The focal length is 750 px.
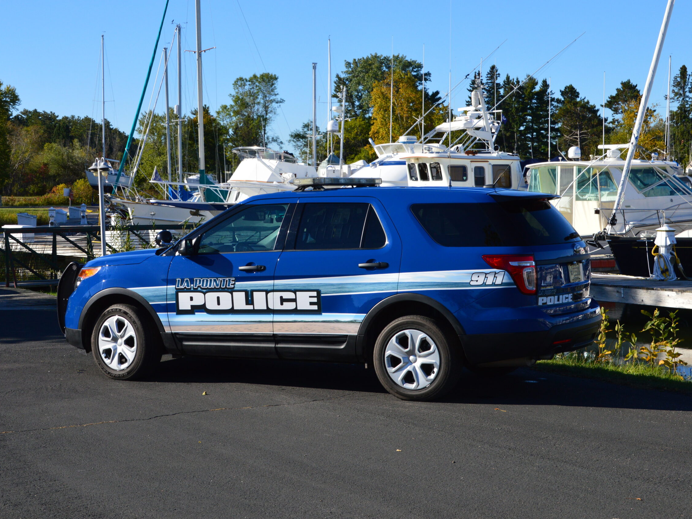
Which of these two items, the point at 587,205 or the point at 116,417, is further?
the point at 587,205

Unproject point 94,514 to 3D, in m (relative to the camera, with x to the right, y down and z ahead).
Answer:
(-1.34, 1.36, 4.01)

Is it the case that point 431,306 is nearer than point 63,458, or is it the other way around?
point 63,458

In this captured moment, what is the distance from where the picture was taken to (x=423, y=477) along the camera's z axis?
4.60 meters

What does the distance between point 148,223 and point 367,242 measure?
2736 centimetres

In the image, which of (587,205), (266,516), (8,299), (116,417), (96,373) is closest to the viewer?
(266,516)

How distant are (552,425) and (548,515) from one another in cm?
185

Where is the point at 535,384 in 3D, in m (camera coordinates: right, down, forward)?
(1.85, 1.22, 7.36)

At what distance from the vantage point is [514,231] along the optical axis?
6.22 metres

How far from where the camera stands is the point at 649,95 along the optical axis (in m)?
16.4

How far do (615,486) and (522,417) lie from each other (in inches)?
61.7

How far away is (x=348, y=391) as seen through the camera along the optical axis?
6.99 m

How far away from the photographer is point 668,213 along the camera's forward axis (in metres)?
17.9

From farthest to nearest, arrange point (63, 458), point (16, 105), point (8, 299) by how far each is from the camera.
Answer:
point (16, 105), point (8, 299), point (63, 458)

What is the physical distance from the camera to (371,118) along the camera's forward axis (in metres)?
77.3

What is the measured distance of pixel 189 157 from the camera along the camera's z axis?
229 ft

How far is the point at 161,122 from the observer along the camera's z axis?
6855cm

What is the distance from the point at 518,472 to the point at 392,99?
48.6 meters

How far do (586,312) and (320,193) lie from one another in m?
2.61

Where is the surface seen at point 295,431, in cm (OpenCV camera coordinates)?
(-38, 128, 563)

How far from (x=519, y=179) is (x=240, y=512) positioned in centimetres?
2293

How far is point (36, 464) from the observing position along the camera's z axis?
190 inches
